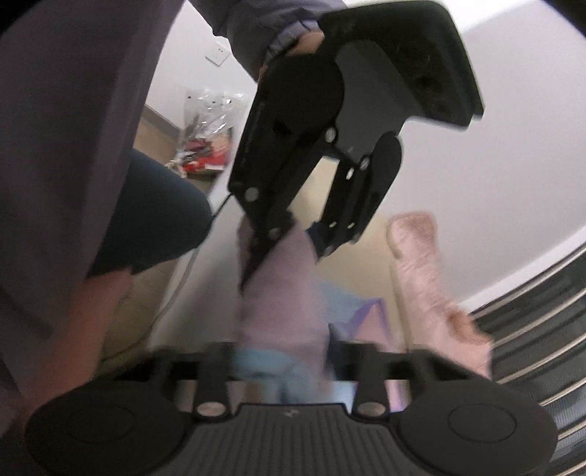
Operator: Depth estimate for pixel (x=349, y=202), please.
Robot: That's 0.178 m.
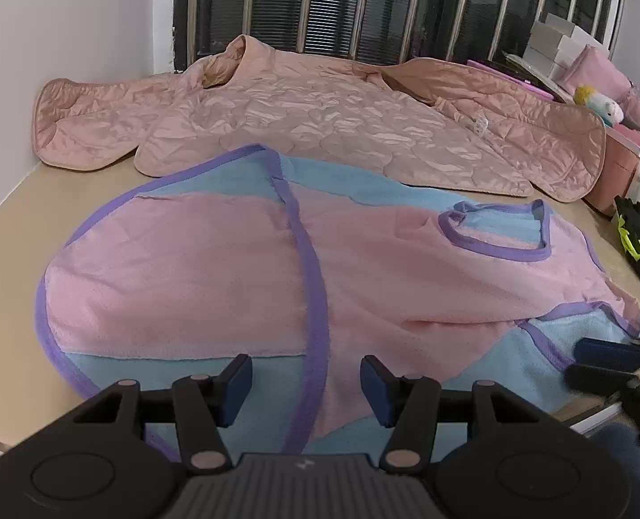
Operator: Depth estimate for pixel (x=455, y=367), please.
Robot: That's 0.177 m.
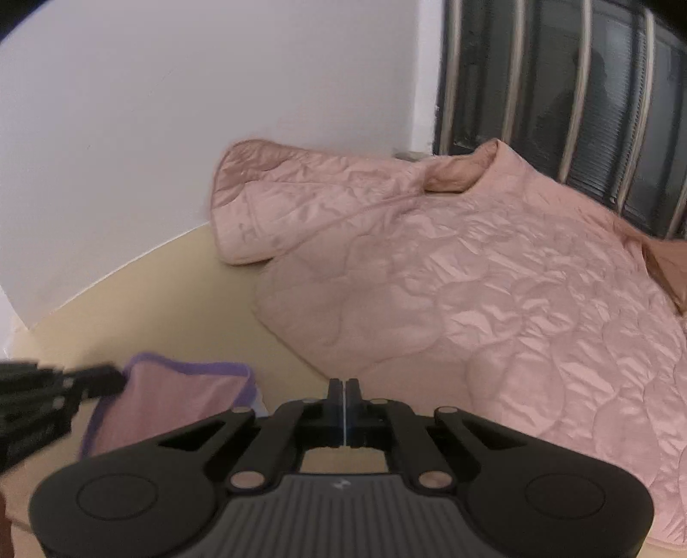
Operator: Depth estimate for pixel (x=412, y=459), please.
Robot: That's 0.062 m.
